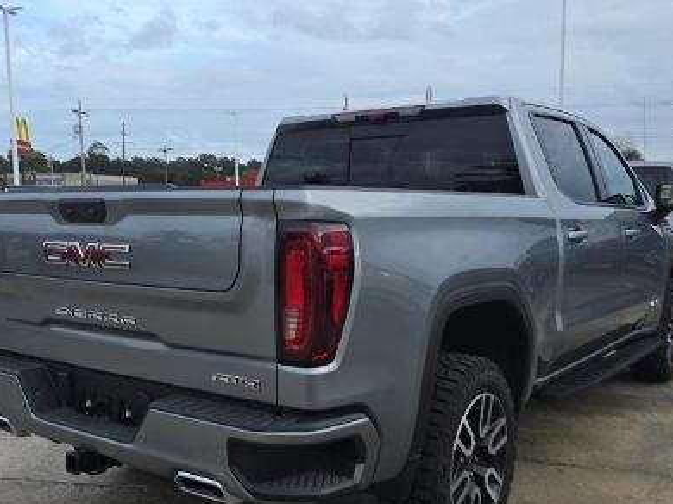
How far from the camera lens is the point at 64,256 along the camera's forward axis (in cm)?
309

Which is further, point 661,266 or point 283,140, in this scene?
point 661,266

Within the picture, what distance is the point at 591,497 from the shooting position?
4.05 m

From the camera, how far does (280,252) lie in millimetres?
2511

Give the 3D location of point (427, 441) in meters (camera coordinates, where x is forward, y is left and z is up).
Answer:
(3.00, -0.33, -0.68)

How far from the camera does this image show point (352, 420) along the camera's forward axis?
259 centimetres

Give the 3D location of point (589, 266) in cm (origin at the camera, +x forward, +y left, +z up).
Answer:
(449, -132, -8)

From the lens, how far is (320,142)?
4.77 meters

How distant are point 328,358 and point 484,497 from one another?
1246mm

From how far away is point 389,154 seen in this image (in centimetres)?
453

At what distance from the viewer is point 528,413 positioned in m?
5.55

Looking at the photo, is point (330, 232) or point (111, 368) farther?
point (111, 368)

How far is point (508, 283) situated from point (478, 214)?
1.05 feet

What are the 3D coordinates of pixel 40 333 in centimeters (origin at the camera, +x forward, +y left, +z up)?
(326, 119, -33)

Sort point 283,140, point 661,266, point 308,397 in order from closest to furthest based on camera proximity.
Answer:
1. point 308,397
2. point 283,140
3. point 661,266

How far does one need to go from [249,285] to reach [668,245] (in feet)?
14.5

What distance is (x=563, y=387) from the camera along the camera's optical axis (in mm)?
4240

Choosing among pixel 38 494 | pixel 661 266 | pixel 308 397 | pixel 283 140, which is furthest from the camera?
pixel 661 266

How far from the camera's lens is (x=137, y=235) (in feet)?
9.35

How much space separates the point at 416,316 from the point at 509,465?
110 centimetres

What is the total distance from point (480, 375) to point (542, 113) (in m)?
1.90

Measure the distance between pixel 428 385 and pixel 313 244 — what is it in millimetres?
747

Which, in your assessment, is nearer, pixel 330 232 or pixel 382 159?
pixel 330 232
